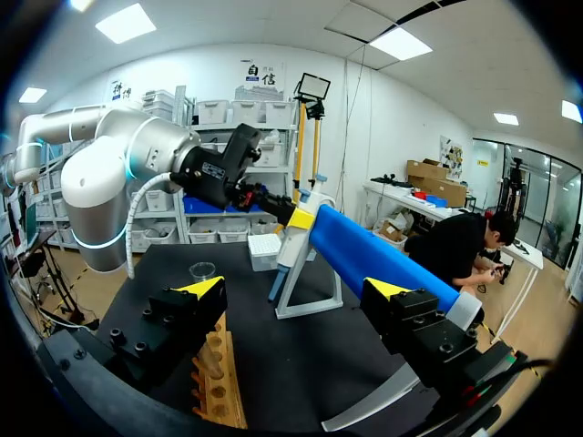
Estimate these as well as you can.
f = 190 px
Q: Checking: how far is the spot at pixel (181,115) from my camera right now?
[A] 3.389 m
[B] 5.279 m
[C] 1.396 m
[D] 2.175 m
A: [C]
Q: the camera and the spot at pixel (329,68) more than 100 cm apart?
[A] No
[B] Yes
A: [B]
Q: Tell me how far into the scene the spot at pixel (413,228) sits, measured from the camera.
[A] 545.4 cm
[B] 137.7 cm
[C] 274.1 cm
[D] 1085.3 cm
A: [C]
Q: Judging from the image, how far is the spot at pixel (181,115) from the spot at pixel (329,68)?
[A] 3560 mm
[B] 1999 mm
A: [B]
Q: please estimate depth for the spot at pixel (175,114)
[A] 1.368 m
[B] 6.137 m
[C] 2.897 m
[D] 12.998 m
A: [A]
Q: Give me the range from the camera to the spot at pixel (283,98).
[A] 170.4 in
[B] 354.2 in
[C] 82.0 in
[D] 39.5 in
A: [C]
